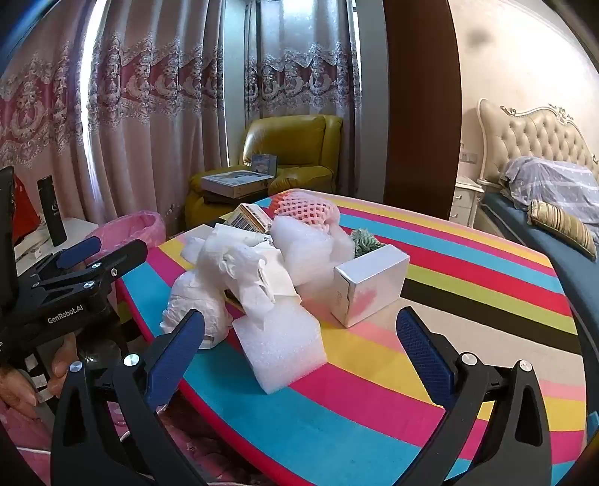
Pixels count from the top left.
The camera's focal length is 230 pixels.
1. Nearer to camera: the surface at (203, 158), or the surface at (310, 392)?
The surface at (310, 392) is the nearer one.
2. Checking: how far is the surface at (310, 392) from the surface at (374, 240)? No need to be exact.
10 inches or so.
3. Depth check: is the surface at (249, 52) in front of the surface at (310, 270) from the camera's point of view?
no
